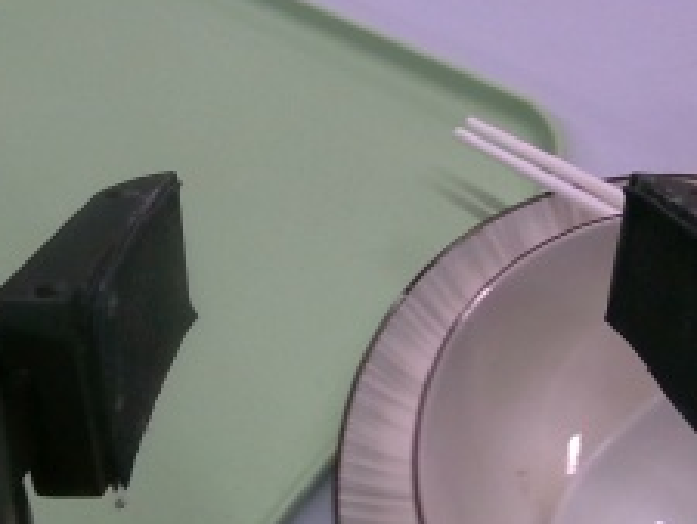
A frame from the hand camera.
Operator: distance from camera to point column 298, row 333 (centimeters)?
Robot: 24.3
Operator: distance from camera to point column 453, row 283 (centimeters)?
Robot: 21.3
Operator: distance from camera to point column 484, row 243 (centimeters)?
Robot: 21.4
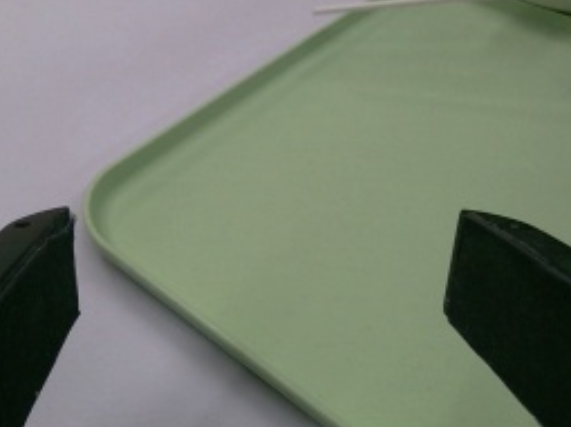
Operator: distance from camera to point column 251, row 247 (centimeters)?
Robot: 21.0
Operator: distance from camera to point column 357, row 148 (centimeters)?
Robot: 26.9
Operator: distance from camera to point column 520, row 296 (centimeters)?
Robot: 8.6
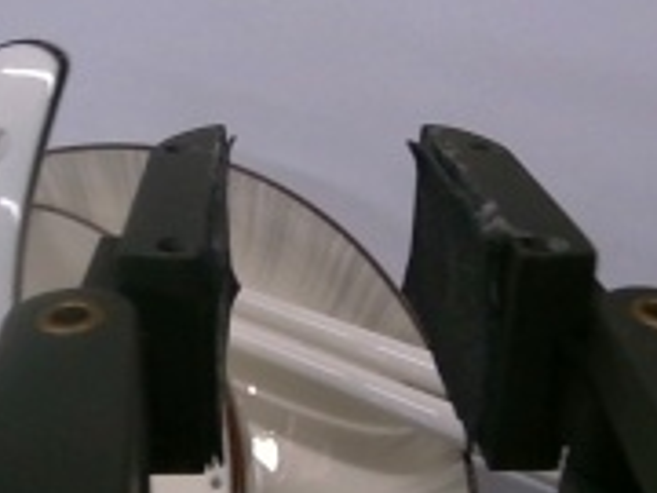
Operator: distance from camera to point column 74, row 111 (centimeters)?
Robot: 24.5
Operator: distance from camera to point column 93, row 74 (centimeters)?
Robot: 25.1
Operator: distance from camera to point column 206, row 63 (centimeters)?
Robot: 24.7
